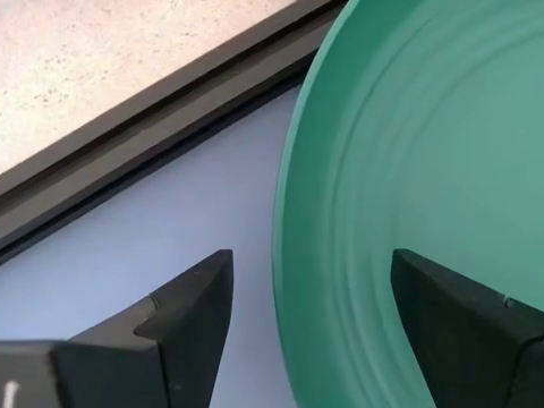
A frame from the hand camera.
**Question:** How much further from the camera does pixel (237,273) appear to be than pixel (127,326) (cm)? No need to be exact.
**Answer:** 6 cm

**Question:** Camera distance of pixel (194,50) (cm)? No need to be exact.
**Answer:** 13 cm

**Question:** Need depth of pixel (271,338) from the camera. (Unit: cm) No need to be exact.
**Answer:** 12 cm

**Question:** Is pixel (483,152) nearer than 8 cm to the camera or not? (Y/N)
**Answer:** N

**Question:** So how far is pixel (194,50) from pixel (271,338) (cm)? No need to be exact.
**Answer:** 11 cm

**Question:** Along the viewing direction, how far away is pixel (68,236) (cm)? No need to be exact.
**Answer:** 13 cm

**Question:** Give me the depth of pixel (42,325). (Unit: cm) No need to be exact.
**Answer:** 12 cm

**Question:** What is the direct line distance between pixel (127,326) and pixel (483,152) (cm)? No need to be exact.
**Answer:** 12 cm

